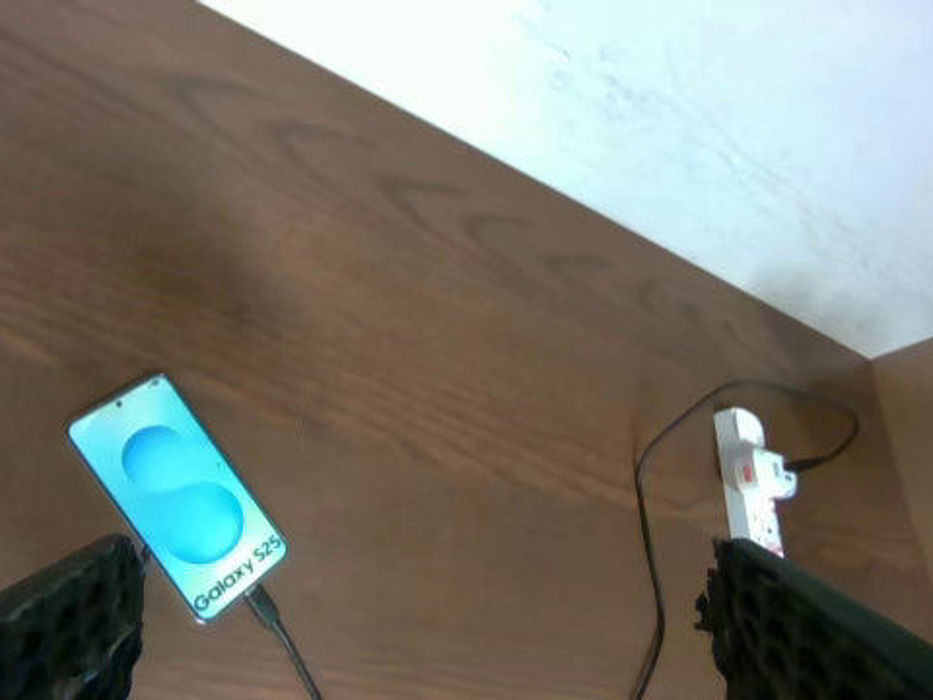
The gripper's maximum opening is 3 cm. Is the phone narrow enough to go between the fingers?
Answer: no
If someone dragged the phone to the white adapter, would that drag bring the object closer to the camera or farther from it?
Answer: farther
left or right: which way does the phone go to reach the white adapter?
Answer: right
